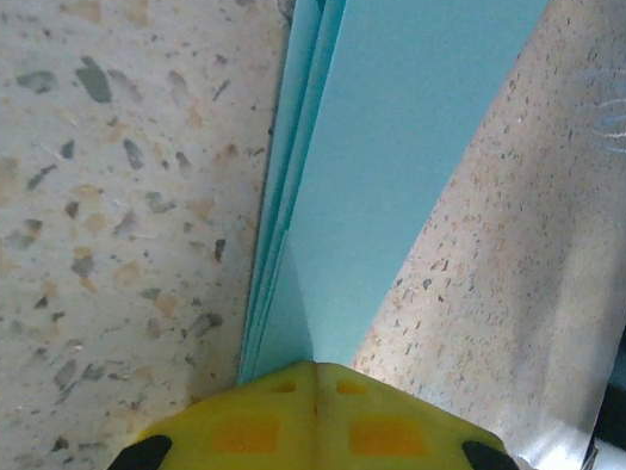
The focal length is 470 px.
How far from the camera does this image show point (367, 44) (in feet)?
0.255

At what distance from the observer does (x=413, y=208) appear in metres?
0.106

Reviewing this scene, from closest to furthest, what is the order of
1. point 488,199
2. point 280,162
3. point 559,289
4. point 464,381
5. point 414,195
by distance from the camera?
point 280,162, point 414,195, point 488,199, point 464,381, point 559,289

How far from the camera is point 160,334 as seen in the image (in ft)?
0.219

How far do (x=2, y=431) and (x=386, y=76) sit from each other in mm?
78

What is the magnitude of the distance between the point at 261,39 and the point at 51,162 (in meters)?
0.034

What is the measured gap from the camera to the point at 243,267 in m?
0.075

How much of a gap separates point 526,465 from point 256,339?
0.918 feet

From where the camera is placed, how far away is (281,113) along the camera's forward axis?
7.1cm

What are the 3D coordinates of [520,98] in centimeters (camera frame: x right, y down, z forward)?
(6.4, -4.2, 14.1)

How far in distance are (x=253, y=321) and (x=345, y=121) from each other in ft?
0.124

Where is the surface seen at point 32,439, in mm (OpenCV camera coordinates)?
(-35, 25, 57)

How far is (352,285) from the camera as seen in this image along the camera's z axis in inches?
3.80

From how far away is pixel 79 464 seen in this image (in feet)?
0.206

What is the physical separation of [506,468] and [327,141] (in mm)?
54

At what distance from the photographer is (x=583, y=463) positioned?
1.723 ft

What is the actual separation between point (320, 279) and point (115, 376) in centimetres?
3.9

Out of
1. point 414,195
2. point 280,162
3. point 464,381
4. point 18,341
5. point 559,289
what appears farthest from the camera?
point 559,289

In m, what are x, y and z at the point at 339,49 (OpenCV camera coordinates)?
(0.004, -0.030, 0.074)

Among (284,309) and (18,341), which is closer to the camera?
(18,341)

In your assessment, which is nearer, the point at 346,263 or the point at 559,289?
the point at 346,263

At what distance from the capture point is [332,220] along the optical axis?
8.5cm

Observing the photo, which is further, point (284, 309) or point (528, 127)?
point (528, 127)
